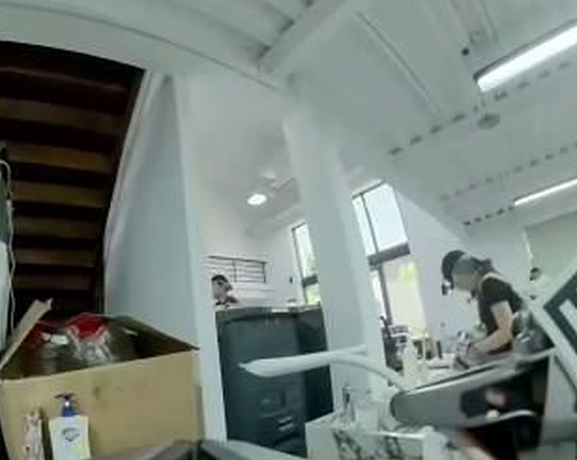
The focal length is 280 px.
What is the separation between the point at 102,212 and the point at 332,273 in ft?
5.508

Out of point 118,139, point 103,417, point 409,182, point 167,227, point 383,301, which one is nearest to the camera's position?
point 103,417

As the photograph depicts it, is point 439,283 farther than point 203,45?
Yes

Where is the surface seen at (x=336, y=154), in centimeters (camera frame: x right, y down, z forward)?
(32.5, -50.4, 199.8)

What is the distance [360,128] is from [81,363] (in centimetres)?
289.1

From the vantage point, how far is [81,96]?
4.619 ft

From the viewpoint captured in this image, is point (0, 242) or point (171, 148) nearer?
point (0, 242)

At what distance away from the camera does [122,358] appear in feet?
2.577

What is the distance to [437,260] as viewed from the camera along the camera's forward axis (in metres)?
5.837

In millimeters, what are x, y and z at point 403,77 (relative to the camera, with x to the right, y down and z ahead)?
(971, -1234, 2332)

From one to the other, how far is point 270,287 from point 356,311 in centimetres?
468.9

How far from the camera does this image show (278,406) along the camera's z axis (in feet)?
4.090

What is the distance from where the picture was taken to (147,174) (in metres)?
1.658

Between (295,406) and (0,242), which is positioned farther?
(295,406)

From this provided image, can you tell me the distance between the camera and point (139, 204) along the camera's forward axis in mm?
1708

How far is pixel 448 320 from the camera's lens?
17.826 feet

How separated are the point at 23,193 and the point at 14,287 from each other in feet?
2.804

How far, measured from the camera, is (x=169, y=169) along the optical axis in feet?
4.574

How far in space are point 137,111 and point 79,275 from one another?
4.875ft

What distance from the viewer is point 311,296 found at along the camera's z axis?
20.567 feet

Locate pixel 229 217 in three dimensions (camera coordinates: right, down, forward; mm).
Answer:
(-1248, -287, 6140)

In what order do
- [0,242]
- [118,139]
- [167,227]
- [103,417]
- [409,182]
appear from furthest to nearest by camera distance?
[409,182] > [118,139] > [167,227] > [0,242] > [103,417]

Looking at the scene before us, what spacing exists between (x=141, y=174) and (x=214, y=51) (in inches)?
35.27
